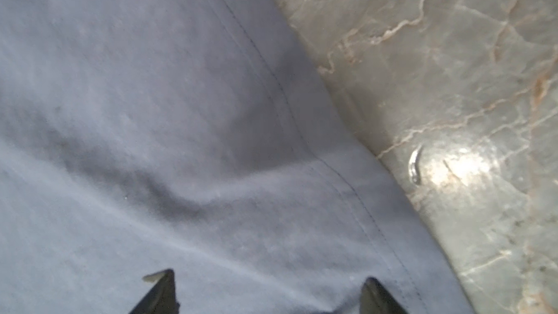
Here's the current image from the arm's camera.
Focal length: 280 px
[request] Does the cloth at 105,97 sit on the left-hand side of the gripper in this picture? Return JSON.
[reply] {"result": true}
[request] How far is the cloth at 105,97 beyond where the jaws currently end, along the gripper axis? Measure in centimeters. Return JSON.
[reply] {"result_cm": 7.3}
